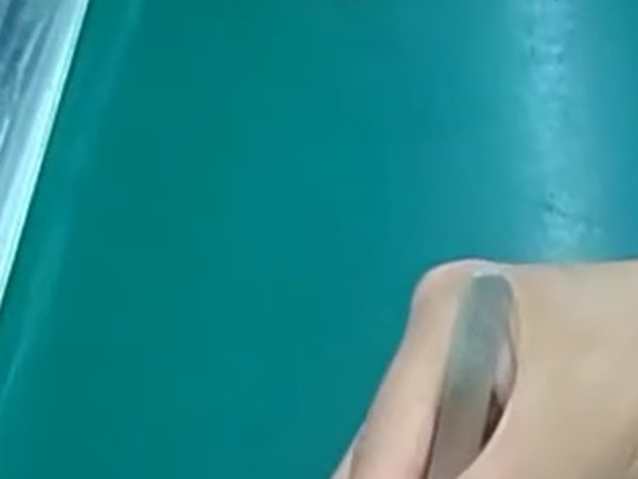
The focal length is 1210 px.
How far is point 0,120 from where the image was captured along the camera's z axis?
1.395 ft

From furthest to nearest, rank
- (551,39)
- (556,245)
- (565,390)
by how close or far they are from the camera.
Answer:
(551,39)
(556,245)
(565,390)

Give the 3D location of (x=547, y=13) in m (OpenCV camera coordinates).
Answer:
(0.081, -0.080, 0.425)

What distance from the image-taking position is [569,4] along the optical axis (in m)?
0.426

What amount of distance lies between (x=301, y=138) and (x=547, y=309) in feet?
0.640

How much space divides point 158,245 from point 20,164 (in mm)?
59

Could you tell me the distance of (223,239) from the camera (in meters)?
0.449

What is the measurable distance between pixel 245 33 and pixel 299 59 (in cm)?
2.5

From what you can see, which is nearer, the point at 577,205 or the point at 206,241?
the point at 577,205

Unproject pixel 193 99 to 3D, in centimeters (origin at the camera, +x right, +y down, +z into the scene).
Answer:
(-4.6, -5.1, 44.4)

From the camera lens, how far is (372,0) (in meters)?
0.446

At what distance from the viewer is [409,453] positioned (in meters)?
0.238

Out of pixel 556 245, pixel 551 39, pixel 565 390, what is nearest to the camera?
pixel 565 390

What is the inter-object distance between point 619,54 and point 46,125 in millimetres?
205

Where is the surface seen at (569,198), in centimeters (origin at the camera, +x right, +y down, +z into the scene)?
(7.8, -1.3, 37.6)

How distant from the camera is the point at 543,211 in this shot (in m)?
0.374

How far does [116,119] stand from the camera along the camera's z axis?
445 mm

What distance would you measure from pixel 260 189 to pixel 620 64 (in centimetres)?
13.4

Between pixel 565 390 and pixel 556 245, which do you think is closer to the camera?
pixel 565 390

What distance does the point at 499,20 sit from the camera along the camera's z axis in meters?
0.430

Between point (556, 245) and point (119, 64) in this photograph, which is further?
point (119, 64)

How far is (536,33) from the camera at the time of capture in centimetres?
42.2
